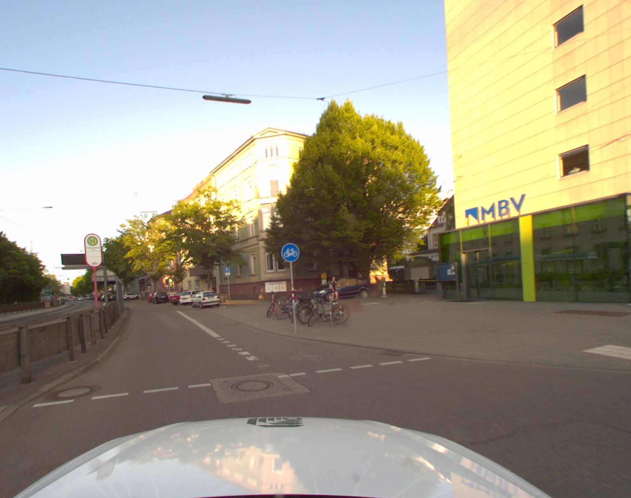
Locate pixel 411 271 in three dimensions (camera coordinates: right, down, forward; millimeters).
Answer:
(11245, 2853, 43044)

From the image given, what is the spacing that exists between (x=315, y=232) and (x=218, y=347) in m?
16.4

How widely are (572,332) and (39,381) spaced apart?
1175 centimetres

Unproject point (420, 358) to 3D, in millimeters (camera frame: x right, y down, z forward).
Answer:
(2147, 2265, 7216)

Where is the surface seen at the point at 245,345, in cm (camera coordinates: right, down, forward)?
(-204, 270, 921)

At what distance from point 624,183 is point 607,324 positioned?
11098mm

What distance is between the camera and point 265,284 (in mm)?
31678

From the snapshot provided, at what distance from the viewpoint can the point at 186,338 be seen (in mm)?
10772

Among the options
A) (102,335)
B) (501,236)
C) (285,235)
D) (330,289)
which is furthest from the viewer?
(285,235)

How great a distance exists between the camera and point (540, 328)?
9.66m

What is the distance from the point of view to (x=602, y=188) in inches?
721

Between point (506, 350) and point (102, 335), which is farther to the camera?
point (102, 335)

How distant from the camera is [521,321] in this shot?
35.8 feet

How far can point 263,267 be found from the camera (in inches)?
1258

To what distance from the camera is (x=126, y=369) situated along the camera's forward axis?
20.9 feet

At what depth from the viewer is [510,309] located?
13.7 metres

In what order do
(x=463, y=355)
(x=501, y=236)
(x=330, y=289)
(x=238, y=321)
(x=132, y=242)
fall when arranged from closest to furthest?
(x=463, y=355)
(x=238, y=321)
(x=501, y=236)
(x=330, y=289)
(x=132, y=242)

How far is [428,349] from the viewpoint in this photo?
788 cm

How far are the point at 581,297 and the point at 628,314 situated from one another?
733 centimetres

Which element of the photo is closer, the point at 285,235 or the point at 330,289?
the point at 330,289

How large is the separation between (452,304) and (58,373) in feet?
52.3

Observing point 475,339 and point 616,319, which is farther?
point 616,319

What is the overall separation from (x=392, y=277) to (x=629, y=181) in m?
26.5
